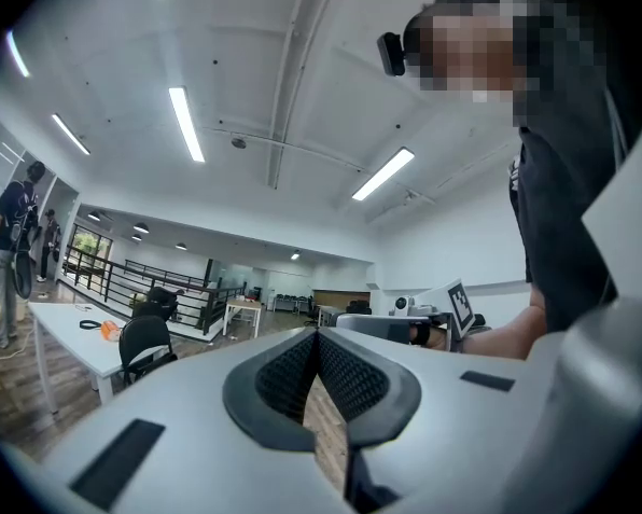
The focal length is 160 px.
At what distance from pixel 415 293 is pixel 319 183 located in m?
2.91

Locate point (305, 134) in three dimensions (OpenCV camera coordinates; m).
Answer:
(-0.219, -1.819, 2.024)

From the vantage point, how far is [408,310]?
0.21 metres

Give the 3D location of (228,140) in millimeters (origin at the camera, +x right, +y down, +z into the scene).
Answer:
(-1638, -2074, 2237)

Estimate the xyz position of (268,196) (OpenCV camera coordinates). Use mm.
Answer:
(-1163, -1346, 3359)

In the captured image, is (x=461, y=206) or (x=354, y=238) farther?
(x=354, y=238)

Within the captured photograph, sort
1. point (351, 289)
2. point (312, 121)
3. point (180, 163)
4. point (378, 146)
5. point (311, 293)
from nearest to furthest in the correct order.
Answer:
point (312, 121) → point (378, 146) → point (180, 163) → point (351, 289) → point (311, 293)

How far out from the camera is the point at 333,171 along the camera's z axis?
277.7cm

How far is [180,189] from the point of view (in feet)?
8.79

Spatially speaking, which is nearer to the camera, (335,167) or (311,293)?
(335,167)

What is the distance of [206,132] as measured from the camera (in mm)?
1992

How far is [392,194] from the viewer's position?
9.869ft

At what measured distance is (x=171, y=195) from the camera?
258.9 centimetres

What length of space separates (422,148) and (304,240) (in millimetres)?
2721

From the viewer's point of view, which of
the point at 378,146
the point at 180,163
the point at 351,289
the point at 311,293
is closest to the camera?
the point at 378,146

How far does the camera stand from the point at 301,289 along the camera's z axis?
596.8 centimetres

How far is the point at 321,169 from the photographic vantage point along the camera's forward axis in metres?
2.77

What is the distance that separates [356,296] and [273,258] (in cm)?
307.2

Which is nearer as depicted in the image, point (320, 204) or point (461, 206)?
point (461, 206)

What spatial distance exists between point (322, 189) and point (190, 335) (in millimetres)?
3958

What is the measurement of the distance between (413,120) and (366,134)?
0.66 meters

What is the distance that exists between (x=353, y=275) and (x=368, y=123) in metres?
4.22

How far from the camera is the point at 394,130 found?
1750 millimetres
